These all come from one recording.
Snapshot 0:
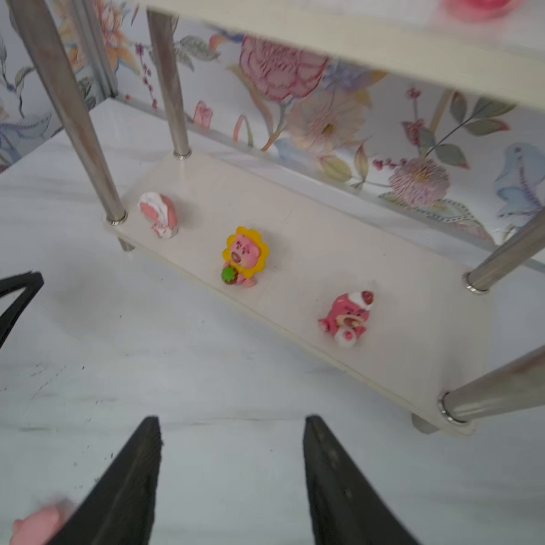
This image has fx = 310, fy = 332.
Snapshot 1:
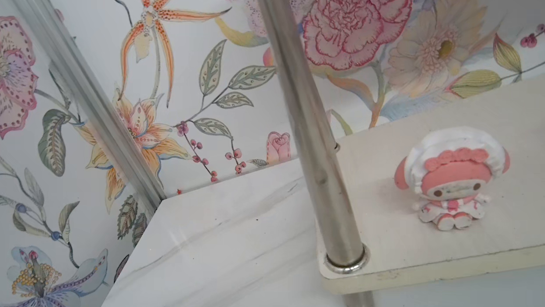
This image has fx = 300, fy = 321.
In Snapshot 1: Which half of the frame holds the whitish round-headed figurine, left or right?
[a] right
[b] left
[a] right
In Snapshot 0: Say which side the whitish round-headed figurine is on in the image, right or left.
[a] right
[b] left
[b] left
